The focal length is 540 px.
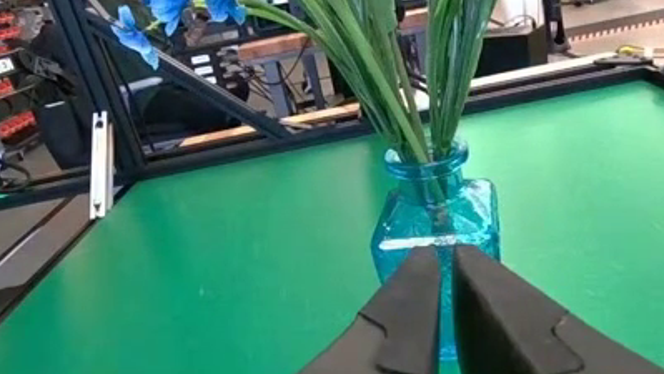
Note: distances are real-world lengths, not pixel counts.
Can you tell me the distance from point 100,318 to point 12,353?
67 mm

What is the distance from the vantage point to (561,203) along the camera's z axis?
450 mm

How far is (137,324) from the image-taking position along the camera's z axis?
438mm

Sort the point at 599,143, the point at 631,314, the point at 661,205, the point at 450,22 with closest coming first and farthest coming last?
the point at 450,22 → the point at 631,314 → the point at 661,205 → the point at 599,143

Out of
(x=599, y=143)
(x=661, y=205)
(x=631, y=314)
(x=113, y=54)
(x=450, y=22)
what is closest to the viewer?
(x=450, y=22)

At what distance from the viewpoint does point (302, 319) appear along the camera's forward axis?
39.1 cm

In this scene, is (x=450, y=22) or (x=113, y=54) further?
(x=113, y=54)

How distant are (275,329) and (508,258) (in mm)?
179

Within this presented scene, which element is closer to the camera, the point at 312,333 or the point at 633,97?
the point at 312,333

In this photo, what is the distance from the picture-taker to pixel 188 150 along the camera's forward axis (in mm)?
825

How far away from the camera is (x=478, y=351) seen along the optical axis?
0.083 m

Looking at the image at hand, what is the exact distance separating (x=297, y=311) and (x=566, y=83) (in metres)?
0.533

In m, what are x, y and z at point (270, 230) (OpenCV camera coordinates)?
(-0.059, 0.042, 0.540)

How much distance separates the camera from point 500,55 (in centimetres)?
283.8

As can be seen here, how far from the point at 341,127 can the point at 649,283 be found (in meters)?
0.494

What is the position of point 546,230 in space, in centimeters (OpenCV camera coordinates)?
(17.2, 3.5, 42.0)

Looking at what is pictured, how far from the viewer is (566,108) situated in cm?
66.4

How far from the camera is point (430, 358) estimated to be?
0.207ft

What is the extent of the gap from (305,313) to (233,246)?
0.491 feet

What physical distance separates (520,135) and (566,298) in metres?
0.312

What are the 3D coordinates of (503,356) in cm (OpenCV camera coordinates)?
(2.3, 2.3, 7.1)

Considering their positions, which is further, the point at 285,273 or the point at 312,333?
the point at 285,273

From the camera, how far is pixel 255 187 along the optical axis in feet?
2.155
